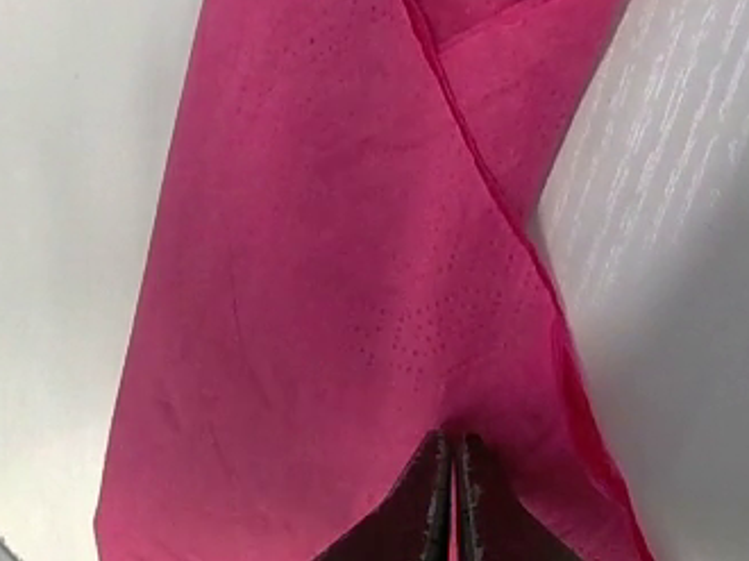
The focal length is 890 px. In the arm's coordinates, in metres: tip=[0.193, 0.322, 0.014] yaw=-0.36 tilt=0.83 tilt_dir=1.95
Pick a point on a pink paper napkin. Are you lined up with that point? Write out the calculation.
Pink paper napkin: at (346, 296)
Going straight down, the gripper lands at: (468, 449)
Gap right in the picture ≈ -0.015 m
Gap up in the picture ≈ 0.026 m
Picture right, in the arm's axes = (cos(yaw), sin(yaw)) = (cos(-0.36), sin(-0.36)) = (0.936, -0.352)
Picture up, in the arm's axes = (-sin(yaw), cos(yaw)) = (0.352, 0.936)
Move = gap right × picture right + gap up × picture up = -0.015 × (0.936, -0.352) + 0.026 × (0.352, 0.936) = (-0.005, 0.030) m
Goal = tip + move = (0.193, 0.322) + (-0.005, 0.030) = (0.188, 0.352) m
Distance to move = √((-0.005)² + 0.030²) = 0.030 m
Lined up (within 0.02 m)? 0.030 ≥ 0.02, so no
